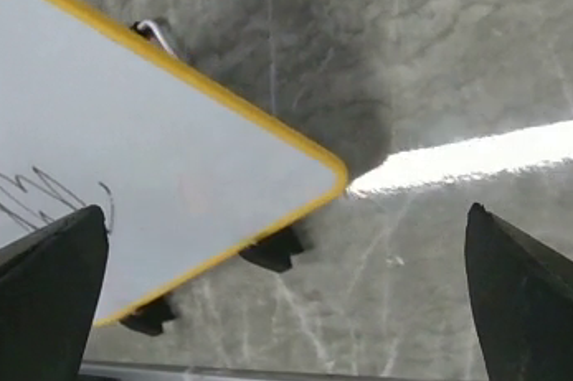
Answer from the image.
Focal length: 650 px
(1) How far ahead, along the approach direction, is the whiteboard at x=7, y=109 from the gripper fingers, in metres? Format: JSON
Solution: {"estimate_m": 0.123}
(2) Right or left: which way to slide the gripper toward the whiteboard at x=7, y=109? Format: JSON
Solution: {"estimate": "left"}
